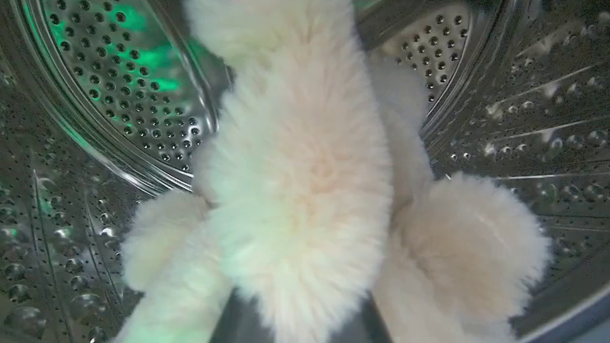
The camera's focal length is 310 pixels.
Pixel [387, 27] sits 34.7 centimeters from the camera.
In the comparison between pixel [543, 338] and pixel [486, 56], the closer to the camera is pixel [543, 338].
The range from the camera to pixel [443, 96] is 37.6 centimeters.
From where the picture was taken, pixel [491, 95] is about 34.6 centimeters away.
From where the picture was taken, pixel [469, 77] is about 36.3 centimeters away.
